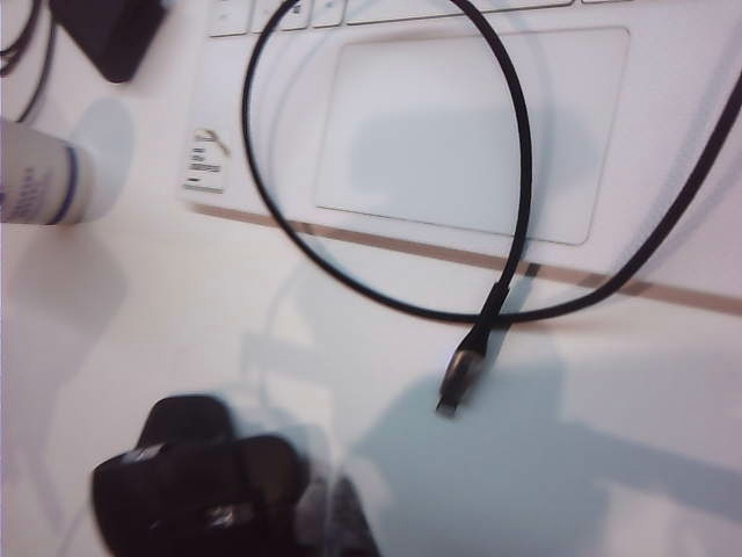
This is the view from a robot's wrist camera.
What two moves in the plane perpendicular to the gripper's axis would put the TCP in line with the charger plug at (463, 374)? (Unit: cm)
It's 3.6 centimeters right and 4.0 centimeters down.
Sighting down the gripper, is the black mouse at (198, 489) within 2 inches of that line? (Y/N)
N
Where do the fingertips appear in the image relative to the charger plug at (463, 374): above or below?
The fingertips appear below the charger plug at (463, 374) in the image.
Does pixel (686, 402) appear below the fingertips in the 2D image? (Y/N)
N.
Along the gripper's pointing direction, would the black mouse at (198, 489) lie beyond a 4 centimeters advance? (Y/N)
Y
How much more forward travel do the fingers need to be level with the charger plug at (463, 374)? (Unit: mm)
74 millimeters or so.
